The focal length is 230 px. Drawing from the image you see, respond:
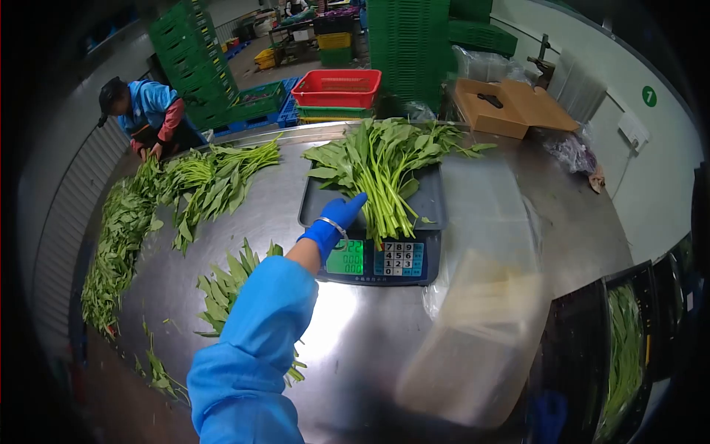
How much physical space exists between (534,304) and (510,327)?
0.107m

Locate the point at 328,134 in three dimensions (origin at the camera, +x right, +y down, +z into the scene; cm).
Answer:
(-14.4, -34.7, 86.8)

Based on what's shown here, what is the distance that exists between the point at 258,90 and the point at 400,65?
196.3 centimetres

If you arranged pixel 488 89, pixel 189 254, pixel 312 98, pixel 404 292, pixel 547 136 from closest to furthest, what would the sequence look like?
1. pixel 404 292
2. pixel 189 254
3. pixel 547 136
4. pixel 488 89
5. pixel 312 98

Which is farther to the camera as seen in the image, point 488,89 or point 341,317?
point 488,89

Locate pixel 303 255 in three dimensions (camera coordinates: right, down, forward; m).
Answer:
(-0.079, 0.047, 0.288)

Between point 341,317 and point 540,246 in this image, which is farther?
point 341,317

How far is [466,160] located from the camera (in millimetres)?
753

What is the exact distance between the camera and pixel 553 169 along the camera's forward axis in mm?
743

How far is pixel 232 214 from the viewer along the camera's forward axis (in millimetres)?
709

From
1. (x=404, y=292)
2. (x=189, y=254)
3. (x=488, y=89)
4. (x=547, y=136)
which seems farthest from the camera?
(x=488, y=89)

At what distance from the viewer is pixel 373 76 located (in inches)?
60.14

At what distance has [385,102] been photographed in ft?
5.968

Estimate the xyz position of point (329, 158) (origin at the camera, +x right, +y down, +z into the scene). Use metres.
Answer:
(-0.088, -0.159, 0.570)

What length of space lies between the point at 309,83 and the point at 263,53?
3.901m

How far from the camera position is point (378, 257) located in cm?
51.6

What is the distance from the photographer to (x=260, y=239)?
2.103 feet

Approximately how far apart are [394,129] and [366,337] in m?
0.491

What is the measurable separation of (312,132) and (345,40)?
324.7cm

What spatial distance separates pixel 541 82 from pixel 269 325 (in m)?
1.696

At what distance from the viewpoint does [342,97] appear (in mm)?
1388

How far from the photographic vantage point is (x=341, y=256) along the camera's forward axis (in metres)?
0.525

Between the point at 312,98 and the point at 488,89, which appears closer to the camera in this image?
the point at 488,89
